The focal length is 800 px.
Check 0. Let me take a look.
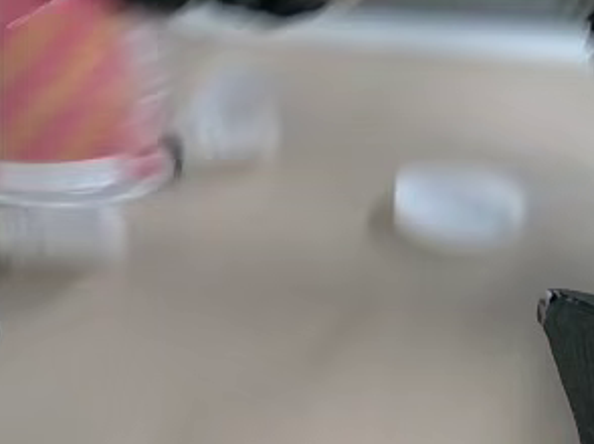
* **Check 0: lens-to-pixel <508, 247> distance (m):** 0.39
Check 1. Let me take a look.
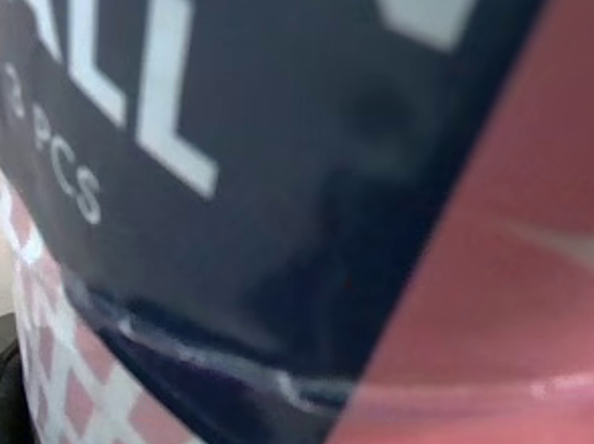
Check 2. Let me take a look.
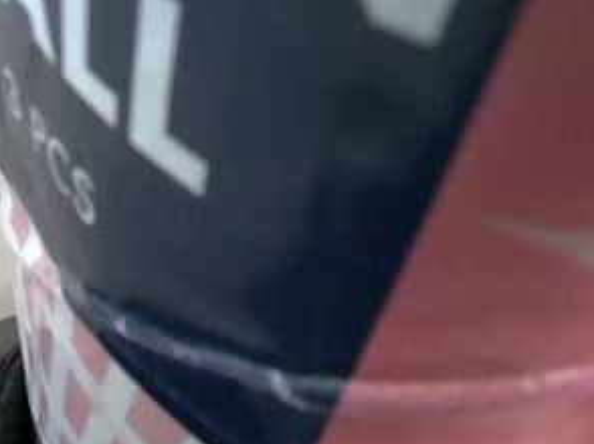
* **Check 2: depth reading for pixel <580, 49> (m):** 0.04
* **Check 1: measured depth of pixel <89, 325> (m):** 0.05
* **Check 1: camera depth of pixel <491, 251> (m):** 0.04
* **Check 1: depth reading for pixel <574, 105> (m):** 0.04
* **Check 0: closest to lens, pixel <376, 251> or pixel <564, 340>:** pixel <564, 340>
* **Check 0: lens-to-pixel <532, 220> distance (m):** 0.41
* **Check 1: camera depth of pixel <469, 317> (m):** 0.05
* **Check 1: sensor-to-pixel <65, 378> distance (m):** 0.06
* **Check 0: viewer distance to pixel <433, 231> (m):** 0.40
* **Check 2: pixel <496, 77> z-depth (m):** 0.04
